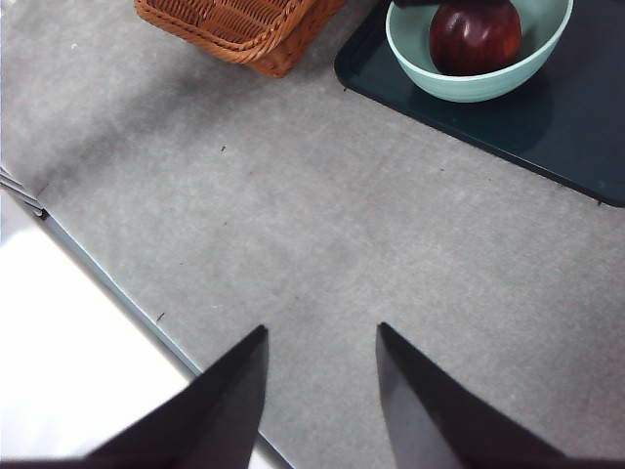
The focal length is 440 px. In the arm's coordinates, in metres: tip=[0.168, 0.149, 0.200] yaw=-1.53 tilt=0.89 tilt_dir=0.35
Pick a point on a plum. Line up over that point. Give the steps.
Plum: at (476, 36)
Spot straight below the gripper: (421, 403)
Gap right in the image: about 0.066 m
Gap up in the image: about 0.222 m
Image right, in the arm's axes = (cos(yaw), sin(yaw)) = (cos(-1.53), sin(-1.53)) = (0.041, -0.999)
Image up, in the arm's axes = (-sin(yaw), cos(yaw)) = (0.999, 0.041)
Move = gap right * image right + gap up * image up = 0.066 * (0.041, -0.999) + 0.222 * (0.999, 0.041) = (0.224, -0.057) m
Target = tip + move = (0.168, 0.149) + (0.224, -0.057) = (0.392, 0.092) m
Distance to move = sqrt(0.224^2 + (-0.057)^2) = 0.231 m
Already lined up (within 0.02 m)? 0.231 >= 0.02, so no
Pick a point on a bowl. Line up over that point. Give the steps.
Bowl: at (469, 87)
Spot straight below the gripper: (421, 403)
Gap right in the image: about 0.057 m
Gap up in the image: about 0.183 m
Image right, in the arm's axes = (cos(yaw), sin(yaw)) = (cos(-1.53), sin(-1.53)) = (0.041, -0.999)
Image up, in the arm's axes = (-sin(yaw), cos(yaw)) = (0.999, 0.041)
Move = gap right * image right + gap up * image up = 0.057 * (0.041, -0.999) + 0.183 * (0.999, 0.041) = (0.185, -0.049) m
Target = tip + move = (0.168, 0.149) + (0.185, -0.049) = (0.353, 0.100) m
Distance to move = sqrt(0.185^2 + (-0.049)^2) = 0.191 m
Already lined up (within 0.02 m)? 0.191 >= 0.02, so no
